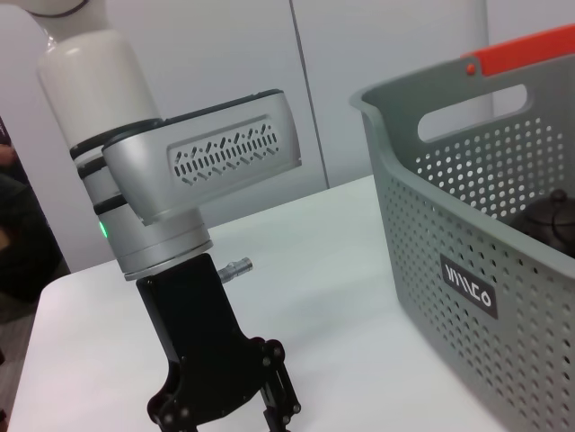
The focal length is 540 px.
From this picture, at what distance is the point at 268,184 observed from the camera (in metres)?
0.795

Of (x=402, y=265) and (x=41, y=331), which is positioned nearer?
(x=402, y=265)

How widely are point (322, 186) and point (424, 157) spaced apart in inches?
13.18

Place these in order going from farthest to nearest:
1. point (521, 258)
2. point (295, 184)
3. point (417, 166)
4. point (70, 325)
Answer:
1. point (295, 184)
2. point (70, 325)
3. point (417, 166)
4. point (521, 258)

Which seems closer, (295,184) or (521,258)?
(521,258)

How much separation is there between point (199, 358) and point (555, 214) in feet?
1.068

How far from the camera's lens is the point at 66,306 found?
632mm

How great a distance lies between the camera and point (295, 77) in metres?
0.747

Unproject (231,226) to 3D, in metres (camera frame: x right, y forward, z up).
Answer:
(-0.083, 0.734, -0.010)

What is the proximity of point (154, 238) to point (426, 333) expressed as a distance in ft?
0.760

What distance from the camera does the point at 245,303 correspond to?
0.553 m

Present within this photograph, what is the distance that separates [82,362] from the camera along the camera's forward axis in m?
0.527

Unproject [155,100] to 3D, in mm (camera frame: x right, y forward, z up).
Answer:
(-180, 721, 156)

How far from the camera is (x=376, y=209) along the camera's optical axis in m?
0.678

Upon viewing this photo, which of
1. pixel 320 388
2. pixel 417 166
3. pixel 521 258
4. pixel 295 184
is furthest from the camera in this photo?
pixel 295 184

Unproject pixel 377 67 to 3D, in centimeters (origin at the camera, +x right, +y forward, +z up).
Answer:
(11.9, 76.6, 21.3)

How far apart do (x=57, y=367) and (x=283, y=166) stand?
1.144 ft

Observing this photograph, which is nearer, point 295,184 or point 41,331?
point 41,331

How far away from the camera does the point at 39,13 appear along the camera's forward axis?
0.336 meters

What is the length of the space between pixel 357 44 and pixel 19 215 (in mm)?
1737

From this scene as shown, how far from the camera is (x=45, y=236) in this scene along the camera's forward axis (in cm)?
210.1

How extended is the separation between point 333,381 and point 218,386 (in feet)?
0.434

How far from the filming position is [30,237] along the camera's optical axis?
209.2 cm
